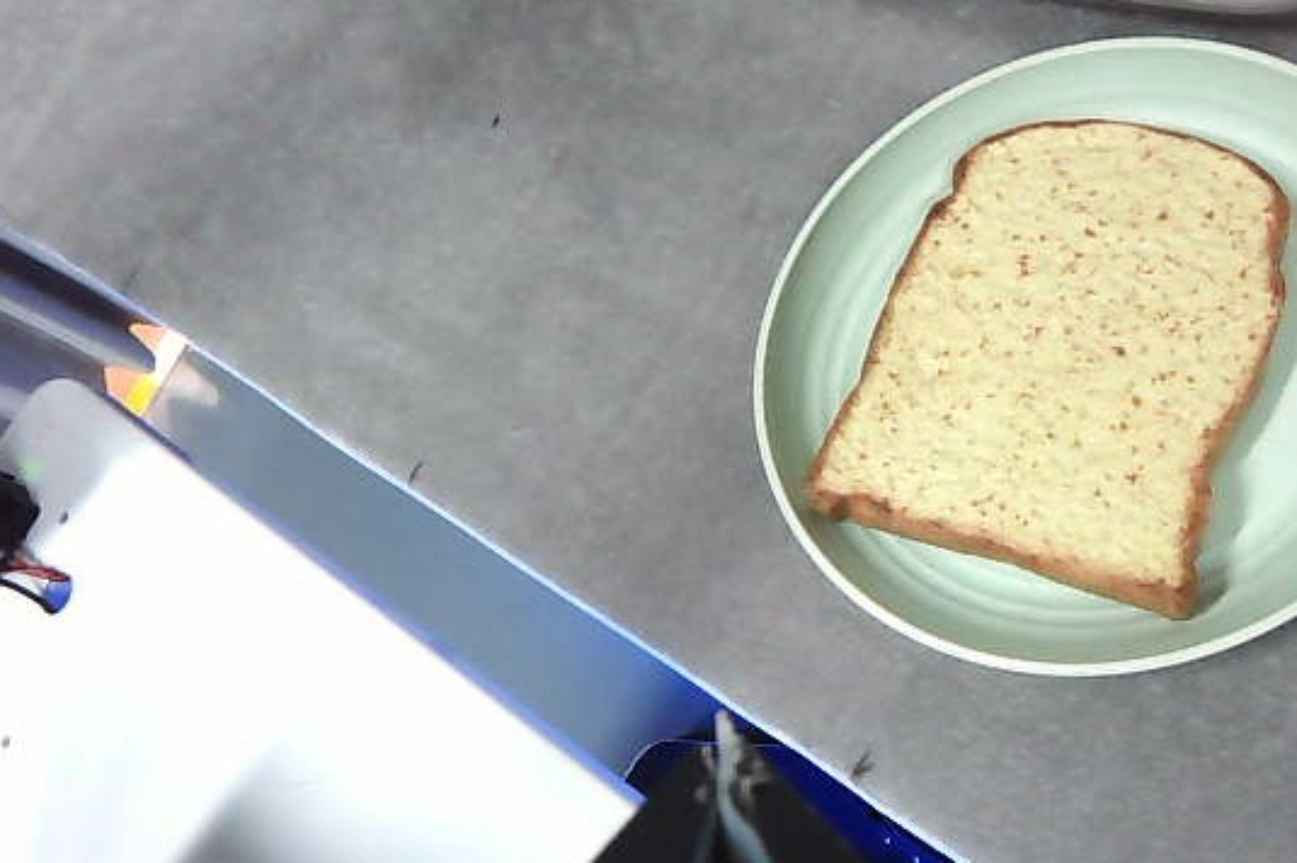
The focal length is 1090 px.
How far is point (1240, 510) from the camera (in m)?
0.306
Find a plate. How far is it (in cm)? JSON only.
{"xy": [798, 420], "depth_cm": 35.9}
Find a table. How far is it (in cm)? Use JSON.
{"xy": [418, 253], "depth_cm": 46.6}
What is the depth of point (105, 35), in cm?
60.3
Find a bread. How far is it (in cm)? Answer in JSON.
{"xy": [1067, 347], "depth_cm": 32.0}
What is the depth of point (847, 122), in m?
0.396
